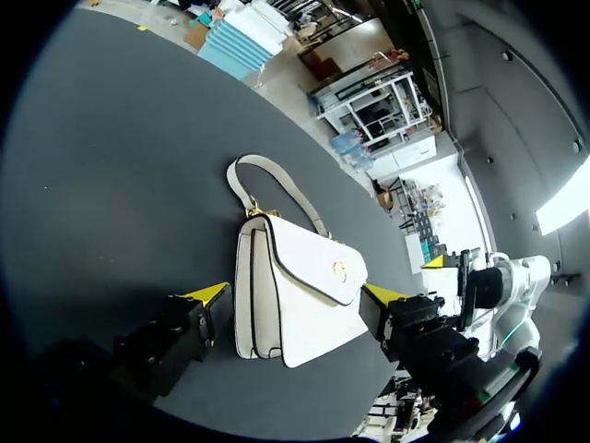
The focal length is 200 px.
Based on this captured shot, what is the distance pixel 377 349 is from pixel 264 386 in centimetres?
37.9

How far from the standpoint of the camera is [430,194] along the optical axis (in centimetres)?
457.3

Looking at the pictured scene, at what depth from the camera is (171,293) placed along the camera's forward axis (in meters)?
0.13

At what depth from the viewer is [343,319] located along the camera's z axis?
20.7cm

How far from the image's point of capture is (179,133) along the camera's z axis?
170 mm

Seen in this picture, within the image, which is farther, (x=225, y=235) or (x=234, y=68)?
(x=234, y=68)

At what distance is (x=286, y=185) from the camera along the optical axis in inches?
11.43

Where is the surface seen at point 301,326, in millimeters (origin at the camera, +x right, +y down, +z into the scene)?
(6, 92, 151)

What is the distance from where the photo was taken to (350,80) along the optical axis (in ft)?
8.54

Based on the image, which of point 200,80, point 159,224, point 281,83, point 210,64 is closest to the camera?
point 159,224

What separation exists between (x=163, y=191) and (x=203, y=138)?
0.09 metres

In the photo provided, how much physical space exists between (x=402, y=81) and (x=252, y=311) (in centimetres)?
374.3

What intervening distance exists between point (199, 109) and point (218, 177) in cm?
10.2

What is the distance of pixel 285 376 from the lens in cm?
17.7

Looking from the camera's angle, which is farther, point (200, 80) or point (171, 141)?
point (200, 80)

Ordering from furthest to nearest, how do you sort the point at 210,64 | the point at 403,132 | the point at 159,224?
the point at 403,132
the point at 210,64
the point at 159,224

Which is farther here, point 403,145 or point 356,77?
point 403,145

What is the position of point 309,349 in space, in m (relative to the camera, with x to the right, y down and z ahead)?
(0.013, 0.116, 0.147)

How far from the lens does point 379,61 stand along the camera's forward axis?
2.15m

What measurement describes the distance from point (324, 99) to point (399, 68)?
1.49m

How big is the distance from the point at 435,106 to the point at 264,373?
5962mm

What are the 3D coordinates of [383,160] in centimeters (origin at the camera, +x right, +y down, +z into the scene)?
(207.6, -140.0, 411.8)

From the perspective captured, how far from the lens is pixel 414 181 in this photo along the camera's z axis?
478.4 cm
